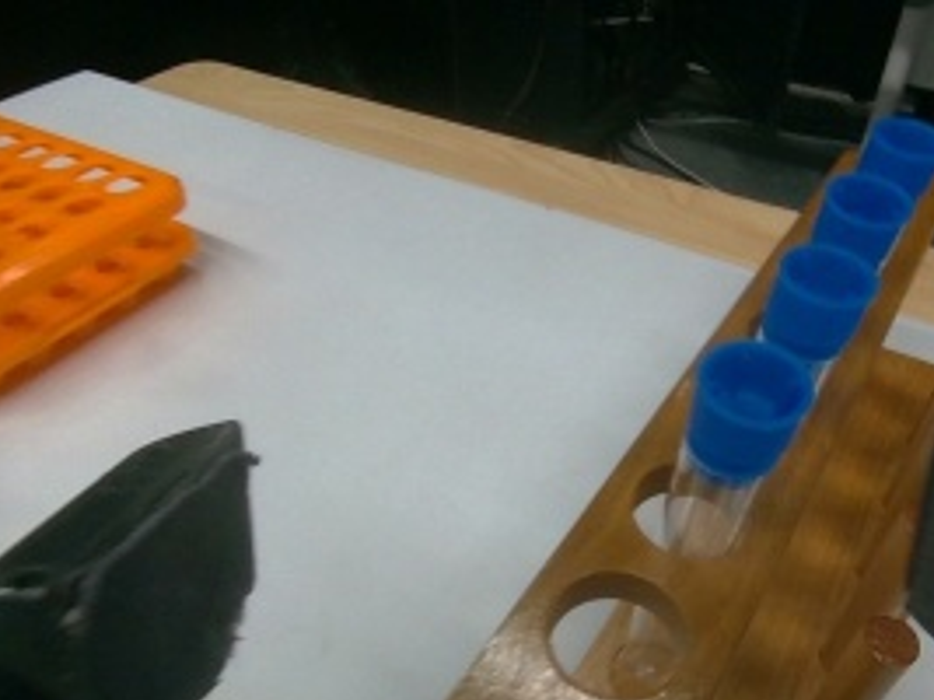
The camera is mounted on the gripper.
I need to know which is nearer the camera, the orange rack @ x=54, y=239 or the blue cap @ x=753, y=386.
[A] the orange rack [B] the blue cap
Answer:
B
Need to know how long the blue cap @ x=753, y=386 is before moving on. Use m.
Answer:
0.021m.
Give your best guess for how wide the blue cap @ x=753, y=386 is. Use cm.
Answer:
1.4cm.
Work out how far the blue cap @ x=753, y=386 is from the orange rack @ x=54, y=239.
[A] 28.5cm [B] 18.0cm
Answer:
A
